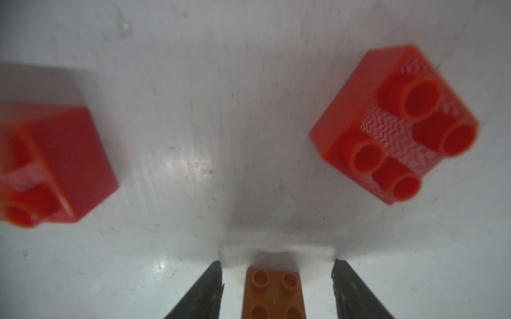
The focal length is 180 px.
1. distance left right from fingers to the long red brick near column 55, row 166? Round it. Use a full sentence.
The lateral shift required before the jaws line up with the long red brick near column 55, row 166 is 7 centimeters left.
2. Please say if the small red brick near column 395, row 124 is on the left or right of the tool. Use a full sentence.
To grasp the small red brick near column 395, row 124, the jaws have to slide right.
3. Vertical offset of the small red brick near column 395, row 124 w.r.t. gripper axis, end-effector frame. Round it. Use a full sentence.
Relative to where the jaws point in the wrist view, the small red brick near column 395, row 124 is 7 centimeters up.
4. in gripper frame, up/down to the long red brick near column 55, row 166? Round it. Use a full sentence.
In the tool frame, the up-or-down offset from the tool line to the long red brick near column 55, row 166 is 6 centimeters up.
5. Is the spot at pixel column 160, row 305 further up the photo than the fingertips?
No.
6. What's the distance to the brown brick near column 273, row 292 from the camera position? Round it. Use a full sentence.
The image puts the brown brick near column 273, row 292 at a depth of 9 centimeters.
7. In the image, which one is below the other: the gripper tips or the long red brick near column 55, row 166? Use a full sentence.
In the image, the gripper tips are below the long red brick near column 55, row 166.
